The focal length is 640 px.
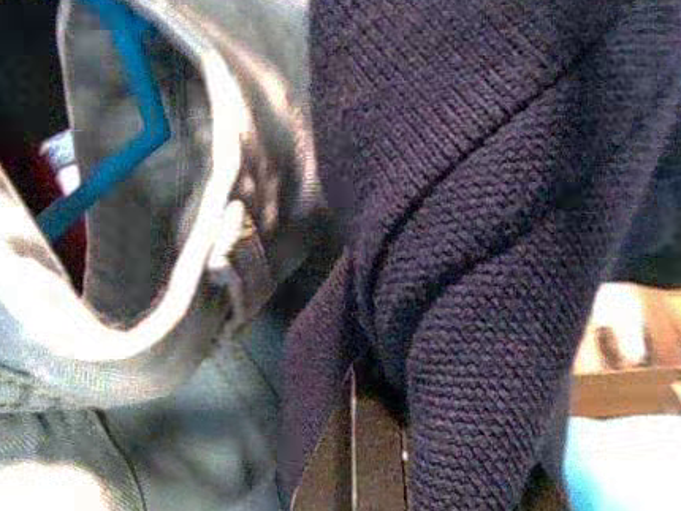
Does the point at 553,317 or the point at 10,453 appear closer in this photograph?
the point at 553,317

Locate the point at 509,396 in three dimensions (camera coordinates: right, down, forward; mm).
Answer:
(17, 14, 63)

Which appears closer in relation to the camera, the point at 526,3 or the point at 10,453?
the point at 526,3

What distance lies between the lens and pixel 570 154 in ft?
0.205

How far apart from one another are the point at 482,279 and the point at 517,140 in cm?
1.4

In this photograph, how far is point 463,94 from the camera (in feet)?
0.214

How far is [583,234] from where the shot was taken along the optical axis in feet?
0.210

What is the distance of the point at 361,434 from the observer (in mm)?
74

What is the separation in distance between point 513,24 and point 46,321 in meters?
0.076

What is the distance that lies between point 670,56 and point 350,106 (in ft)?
0.111

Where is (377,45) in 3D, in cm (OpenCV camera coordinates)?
(0.4, -2.3, 7.0)

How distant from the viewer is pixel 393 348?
0.072 m

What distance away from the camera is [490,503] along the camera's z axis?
0.063 metres

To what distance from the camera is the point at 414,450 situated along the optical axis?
0.222ft

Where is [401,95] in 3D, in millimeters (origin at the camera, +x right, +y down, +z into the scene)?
(7, -17, 69)

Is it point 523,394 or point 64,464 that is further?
point 64,464

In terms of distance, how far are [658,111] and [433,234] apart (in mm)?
26

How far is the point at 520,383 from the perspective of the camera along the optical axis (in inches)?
2.48

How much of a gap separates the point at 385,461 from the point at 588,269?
30 millimetres

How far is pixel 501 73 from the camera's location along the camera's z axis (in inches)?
2.52
